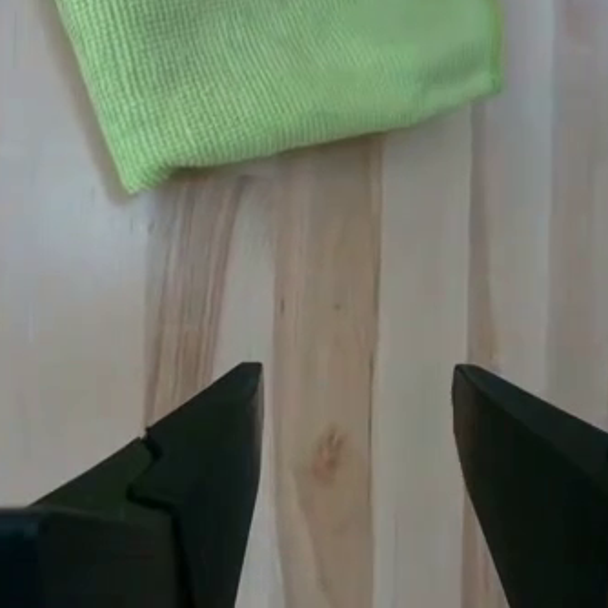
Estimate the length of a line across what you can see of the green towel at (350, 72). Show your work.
True span ≈ 14.4 cm
Edges: (82, 72), (499, 72)
Span in the image = 499 − 82 = 417 px
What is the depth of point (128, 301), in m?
0.181
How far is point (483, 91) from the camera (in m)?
0.216
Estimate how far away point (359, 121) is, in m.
0.193
